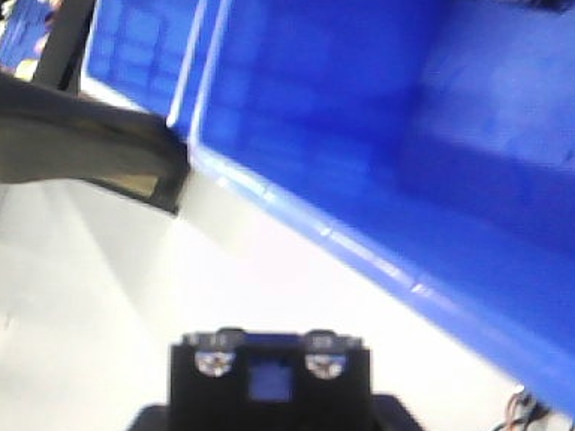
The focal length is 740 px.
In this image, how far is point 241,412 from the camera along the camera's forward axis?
0.10 metres

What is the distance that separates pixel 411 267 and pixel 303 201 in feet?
0.31

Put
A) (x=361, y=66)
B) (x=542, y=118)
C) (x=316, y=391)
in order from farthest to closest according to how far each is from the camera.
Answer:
1. (x=361, y=66)
2. (x=542, y=118)
3. (x=316, y=391)

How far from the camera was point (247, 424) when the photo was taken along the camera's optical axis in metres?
0.10

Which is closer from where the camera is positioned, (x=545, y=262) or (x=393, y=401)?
(x=393, y=401)

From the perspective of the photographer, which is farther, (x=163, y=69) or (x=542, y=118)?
(x=163, y=69)

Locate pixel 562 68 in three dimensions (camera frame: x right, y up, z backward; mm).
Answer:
(158, 84, -439)

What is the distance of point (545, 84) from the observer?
1.466ft

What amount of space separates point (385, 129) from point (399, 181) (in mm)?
40

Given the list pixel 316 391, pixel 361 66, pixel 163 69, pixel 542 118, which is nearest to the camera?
pixel 316 391

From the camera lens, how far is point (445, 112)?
0.52 m

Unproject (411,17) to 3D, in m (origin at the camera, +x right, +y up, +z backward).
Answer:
(0.087, 0.139, -0.534)

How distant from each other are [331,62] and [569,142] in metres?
0.17

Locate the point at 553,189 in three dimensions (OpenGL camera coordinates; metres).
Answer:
(0.149, 0.014, -0.426)

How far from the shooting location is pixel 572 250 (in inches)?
15.90

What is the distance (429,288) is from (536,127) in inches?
9.02

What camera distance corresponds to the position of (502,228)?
451 mm

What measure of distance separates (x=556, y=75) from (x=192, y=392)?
1.293 feet

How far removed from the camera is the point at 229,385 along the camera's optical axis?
0.10 meters

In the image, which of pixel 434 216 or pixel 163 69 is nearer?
pixel 434 216

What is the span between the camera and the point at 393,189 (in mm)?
548

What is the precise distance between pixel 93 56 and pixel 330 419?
2.835 feet

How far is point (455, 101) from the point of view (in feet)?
1.68
